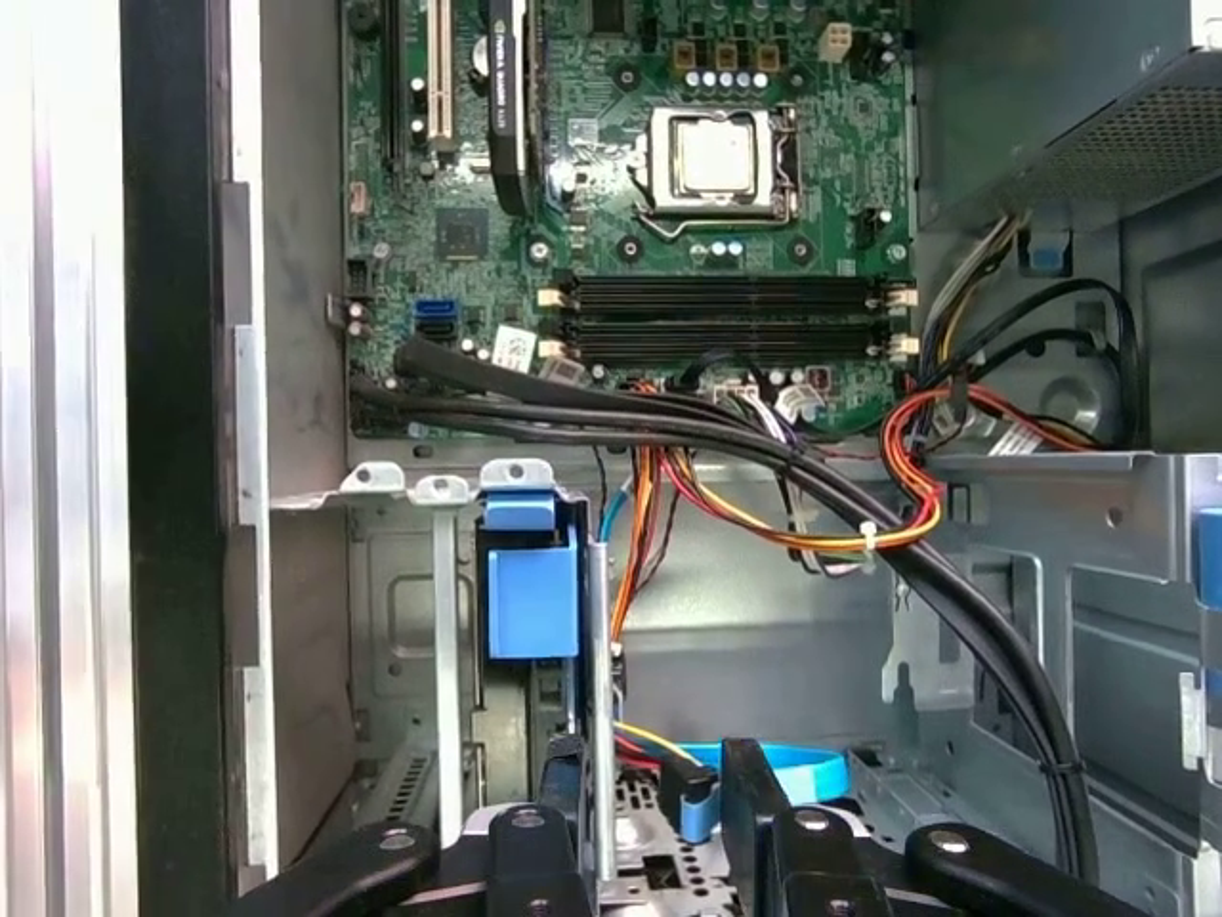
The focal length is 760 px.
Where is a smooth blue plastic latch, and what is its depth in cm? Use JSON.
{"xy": [531, 581], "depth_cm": 18.1}
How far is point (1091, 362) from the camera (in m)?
0.35
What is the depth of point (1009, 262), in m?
0.34
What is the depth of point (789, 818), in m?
0.11
